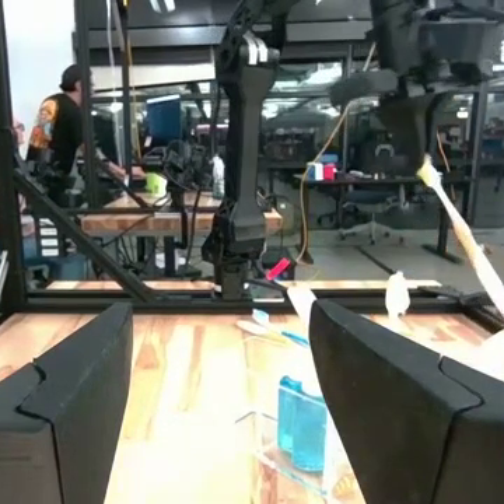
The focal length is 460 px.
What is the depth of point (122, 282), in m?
0.764
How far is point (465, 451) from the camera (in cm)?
6.1
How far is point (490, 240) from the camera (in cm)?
424.6
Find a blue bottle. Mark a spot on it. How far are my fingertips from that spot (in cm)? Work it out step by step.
Where the fingertips would meet: at (231, 327), depth ≈ 10.9 cm
Blue bottle: at (291, 387), depth ≈ 38.6 cm
Ahead = object depth − fingertip depth = 38.6 − 10.9 = 27.7 cm
Right of the fingertips ≈ 7.8 cm
Down from the fingertips ≈ 9.8 cm
Straight-line distance = √(ahead² + right² + down²) = √(27.7² + 7.8² + 9.8²) = 30.4 cm
